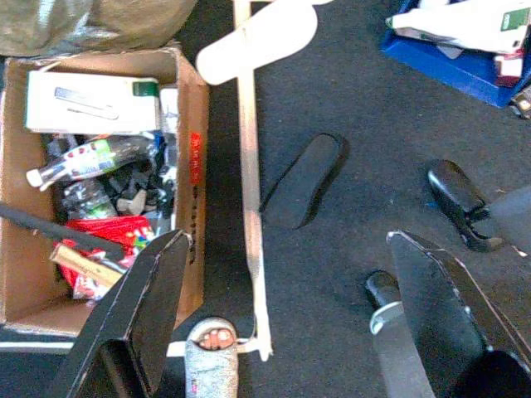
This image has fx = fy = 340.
Question: Please check if the white box at pixel <67, 103>'s width goes beyond 5 cm. True or false?
Answer: True

Question: Say the depth of the white box at pixel <67, 103>. (Unit: cm)
Answer: 60

